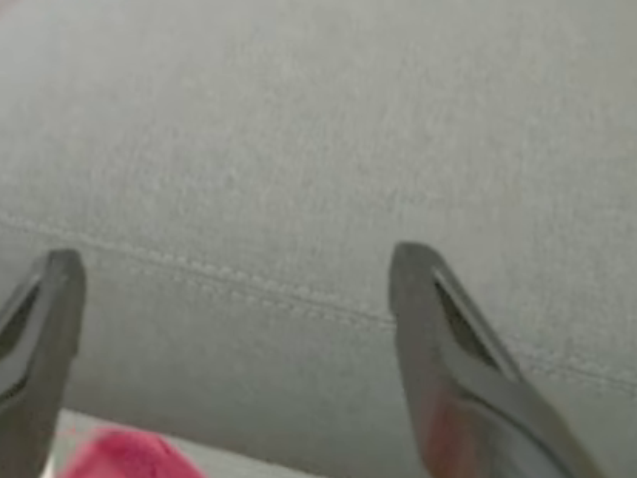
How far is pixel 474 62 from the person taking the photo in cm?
41.8

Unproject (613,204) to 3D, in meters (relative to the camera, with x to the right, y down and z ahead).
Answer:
(0.131, -0.016, 0.360)

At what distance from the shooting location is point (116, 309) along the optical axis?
32.7cm

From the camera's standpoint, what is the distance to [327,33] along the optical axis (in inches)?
16.53

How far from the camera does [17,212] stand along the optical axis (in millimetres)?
329

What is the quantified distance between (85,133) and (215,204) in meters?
0.074

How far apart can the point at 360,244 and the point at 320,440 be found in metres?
0.085

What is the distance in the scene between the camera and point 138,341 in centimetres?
32.8

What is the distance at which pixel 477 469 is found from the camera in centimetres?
8.3

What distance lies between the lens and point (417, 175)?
35.4cm

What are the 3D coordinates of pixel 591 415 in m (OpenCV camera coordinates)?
(0.108, 0.071, 0.322)

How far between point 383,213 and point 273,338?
0.073m

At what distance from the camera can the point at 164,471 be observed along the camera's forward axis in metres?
0.200

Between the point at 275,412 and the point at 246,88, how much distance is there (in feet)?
0.521

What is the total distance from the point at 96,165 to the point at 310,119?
4.14 inches

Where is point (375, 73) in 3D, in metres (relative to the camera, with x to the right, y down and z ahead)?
(0.029, -0.086, 0.400)

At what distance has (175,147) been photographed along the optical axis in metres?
0.348
